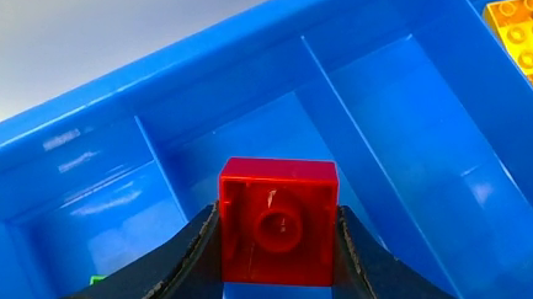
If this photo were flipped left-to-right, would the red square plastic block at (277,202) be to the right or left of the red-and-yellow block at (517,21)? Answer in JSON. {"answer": "right"}
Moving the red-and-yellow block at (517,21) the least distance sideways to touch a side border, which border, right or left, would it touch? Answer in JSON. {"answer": "right"}
